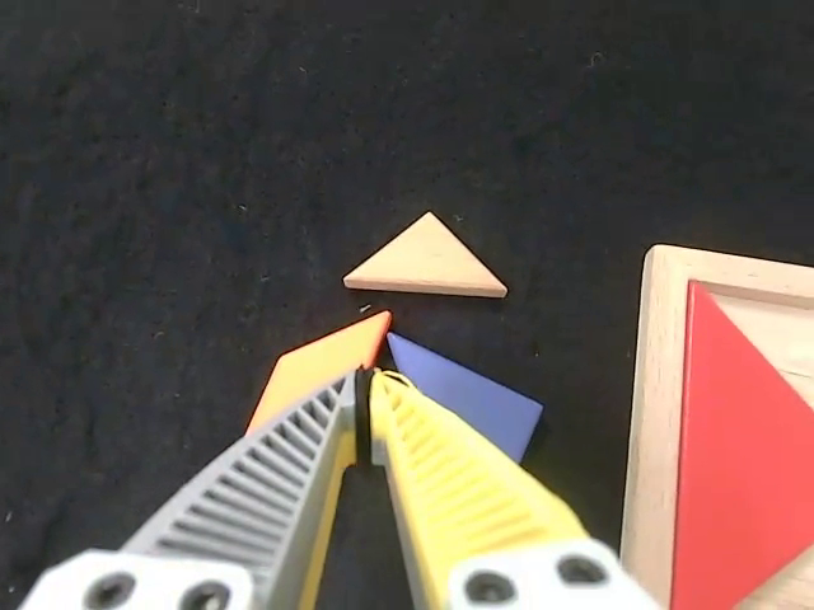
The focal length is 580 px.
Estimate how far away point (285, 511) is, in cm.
8.7
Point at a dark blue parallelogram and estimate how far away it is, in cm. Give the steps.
Position in the image: (469, 398)
Edge pixels: (399, 370), (532, 434)
Apparent size = √((532 − 399)² + (434 − 370)²) = 148 px
True size ≈ 3.9 cm
Distance from the camera = focal length × true size / apparent size = 580 × 3.9 / 148 = 15.3 cm
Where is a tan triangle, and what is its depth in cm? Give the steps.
Position in the image: (426, 261)
Edge pixels: (424, 292), (430, 212)
Apparent size = √((430 − 424)² + (292 − 212)²) = 80 px
True size ≈ 2.5 cm
Distance from the camera = focal length × true size / apparent size = 580 × 2.5 / 80 = 18.1 cm
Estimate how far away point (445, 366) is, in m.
0.160
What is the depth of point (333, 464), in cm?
10.7
